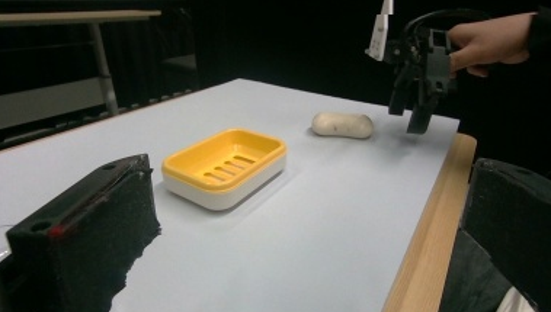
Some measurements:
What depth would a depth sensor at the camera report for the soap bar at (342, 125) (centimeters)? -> 47.7 centimetres.
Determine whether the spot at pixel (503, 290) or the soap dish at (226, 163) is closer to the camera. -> The spot at pixel (503, 290).
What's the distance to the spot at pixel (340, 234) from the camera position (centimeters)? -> 29.1 centimetres.
